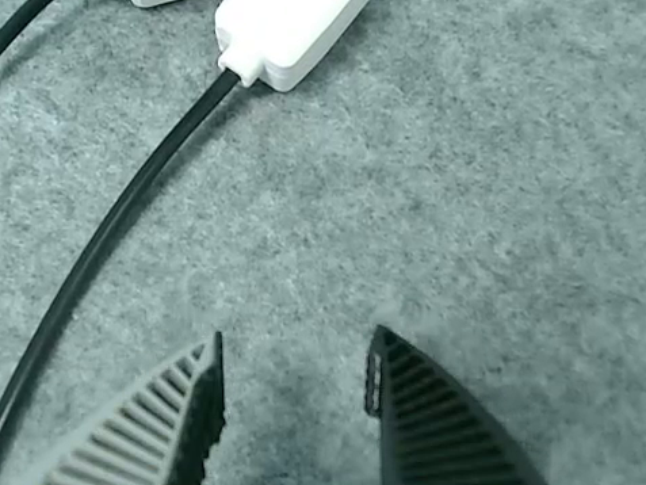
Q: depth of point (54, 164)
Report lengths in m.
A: 0.169m
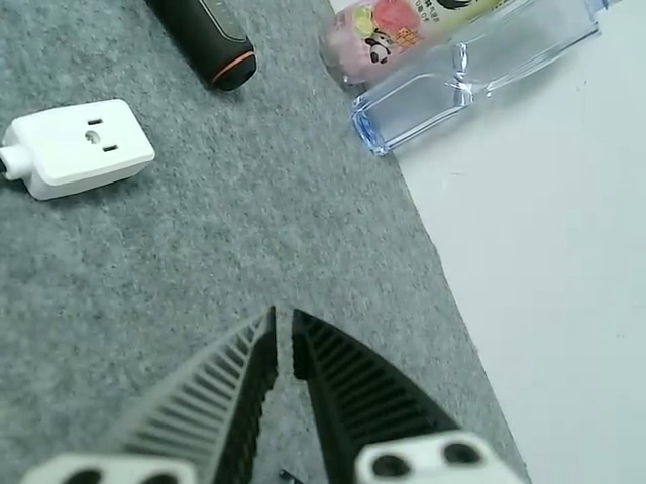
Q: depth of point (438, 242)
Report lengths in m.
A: 0.481m
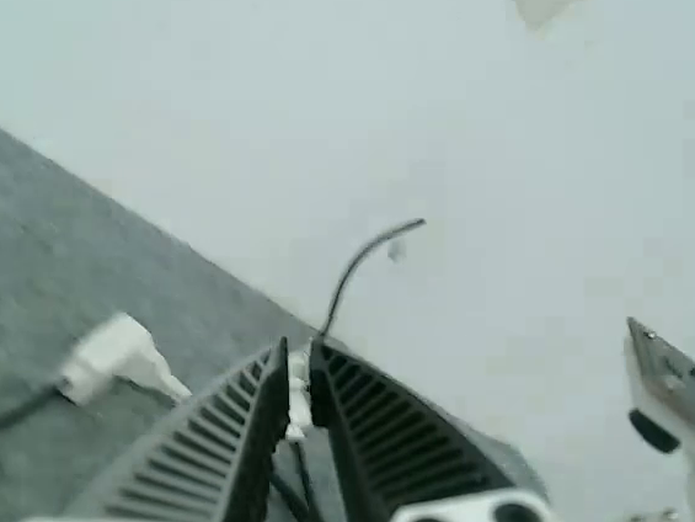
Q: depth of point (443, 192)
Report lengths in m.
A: 0.519m
